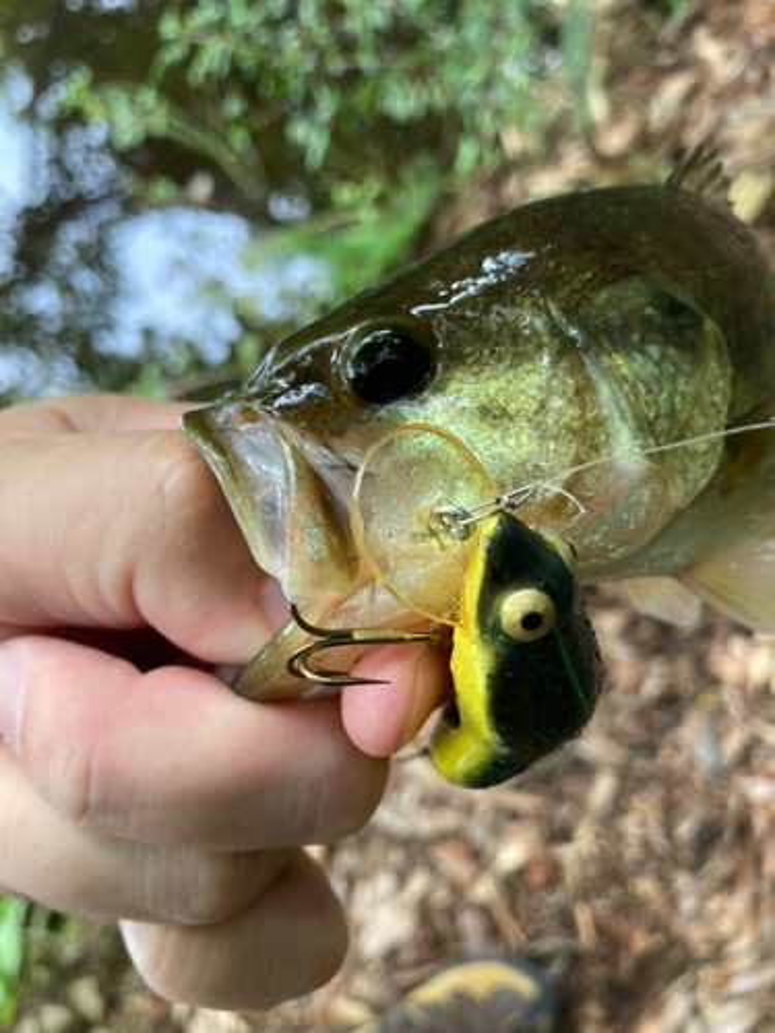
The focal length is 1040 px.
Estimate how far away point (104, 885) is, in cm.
17.3
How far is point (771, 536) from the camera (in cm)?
16.7
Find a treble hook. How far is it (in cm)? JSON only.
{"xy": [346, 641], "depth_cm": 12.8}
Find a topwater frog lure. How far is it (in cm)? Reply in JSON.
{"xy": [486, 612], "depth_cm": 11.5}
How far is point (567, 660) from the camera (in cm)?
11.8
